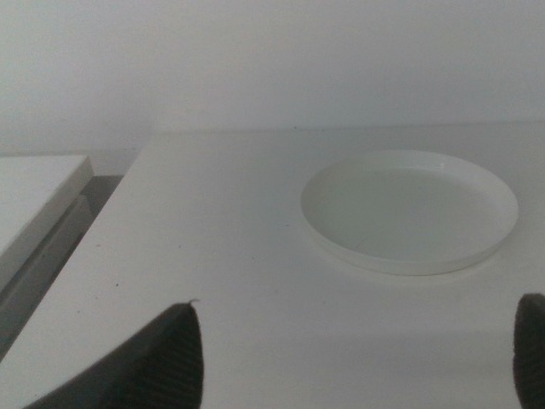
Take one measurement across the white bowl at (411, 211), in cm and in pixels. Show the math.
Physical size ≈ 17.9 cm
Opposite edges: (302, 212), (517, 212)
Apparent size = 517 - 302 = 215 px
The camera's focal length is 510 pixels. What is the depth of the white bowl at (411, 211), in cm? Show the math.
Distance = focal length · physical size / apparent size = 510 · 17.9 / 215 = 42.5 cm
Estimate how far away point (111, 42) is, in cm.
56.1
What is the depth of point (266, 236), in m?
0.432
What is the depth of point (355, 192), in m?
0.486
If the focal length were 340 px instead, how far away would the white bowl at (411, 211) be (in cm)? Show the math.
Distance = focal length · physical size / apparent size = 340 · 17.9 / 215 = 28.3 cm
